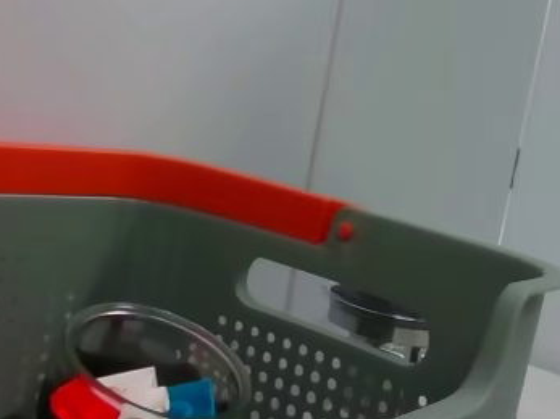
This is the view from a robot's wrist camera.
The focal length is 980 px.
Of the two, pixel [260, 210] and pixel [176, 411], the one nearest the camera is pixel [176, 411].
Relative to the camera, pixel [438, 31] is deeper than pixel [29, 226] by 29.8 cm.
The estimated distance from the teacup at [139, 406] to pixel [218, 184] is 18.0 cm.
From the camera, pixel [4, 247] is more distant than the teacup at [139, 406] by 12.2 cm.
In this image, the depth of pixel [218, 184] is roughly 50.8 cm.
Relative to the camera, pixel [523, 274] sits at a depth of 39.1 cm.
Between pixel [29, 226] and pixel [438, 31], the distance is 41.4 cm.
